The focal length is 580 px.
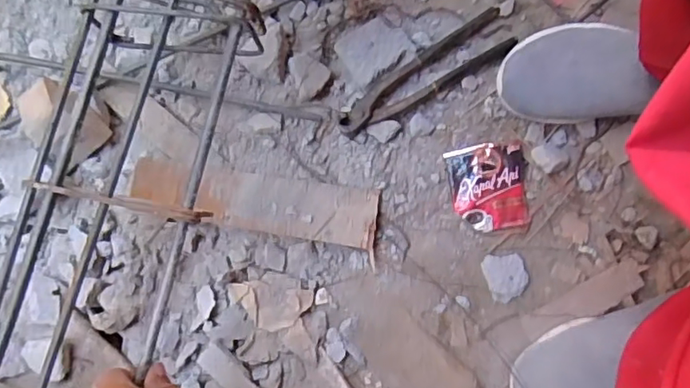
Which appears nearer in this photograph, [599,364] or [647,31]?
[647,31]

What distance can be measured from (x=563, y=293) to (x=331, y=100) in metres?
0.33

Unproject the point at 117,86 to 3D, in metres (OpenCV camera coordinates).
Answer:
(-0.238, -0.114, 0.629)

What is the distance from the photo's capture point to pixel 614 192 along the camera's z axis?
0.62 m

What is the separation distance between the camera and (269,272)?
1.987 feet

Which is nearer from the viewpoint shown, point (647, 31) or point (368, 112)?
point (647, 31)

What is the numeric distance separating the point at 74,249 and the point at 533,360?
0.48m

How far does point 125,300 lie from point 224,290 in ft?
0.33

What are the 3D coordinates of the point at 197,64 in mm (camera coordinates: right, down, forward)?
(-159, -142, 642)

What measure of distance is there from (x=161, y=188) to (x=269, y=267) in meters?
0.13

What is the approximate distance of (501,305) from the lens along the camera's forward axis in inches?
24.44

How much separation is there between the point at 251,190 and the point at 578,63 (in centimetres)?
36.3

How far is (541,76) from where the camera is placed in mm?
593

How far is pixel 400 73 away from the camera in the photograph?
2.059 ft

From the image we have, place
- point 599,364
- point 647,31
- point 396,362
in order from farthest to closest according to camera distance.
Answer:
point 396,362, point 599,364, point 647,31

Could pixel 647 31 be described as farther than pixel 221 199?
No

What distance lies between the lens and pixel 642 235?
613 millimetres

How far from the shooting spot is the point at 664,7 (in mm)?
404

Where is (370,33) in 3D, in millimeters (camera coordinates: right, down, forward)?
(29, -177, 630)

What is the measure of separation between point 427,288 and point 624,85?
11.35 inches

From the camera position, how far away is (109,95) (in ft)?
2.07

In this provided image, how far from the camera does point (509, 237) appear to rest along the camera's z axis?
62.7 cm

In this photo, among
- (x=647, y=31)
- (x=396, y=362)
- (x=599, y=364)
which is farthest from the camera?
(x=396, y=362)
